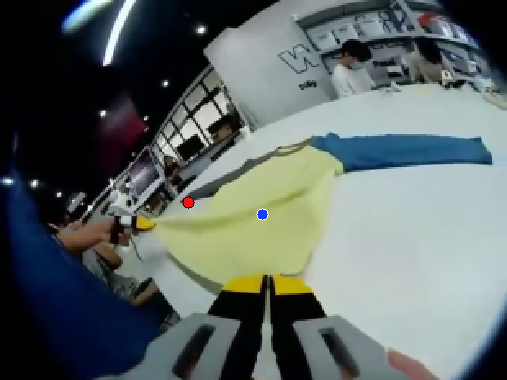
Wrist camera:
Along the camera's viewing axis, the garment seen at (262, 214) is 11 inches out.
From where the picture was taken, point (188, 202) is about 25 inches away.
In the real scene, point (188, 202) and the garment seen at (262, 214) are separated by 18 inches, point to point.
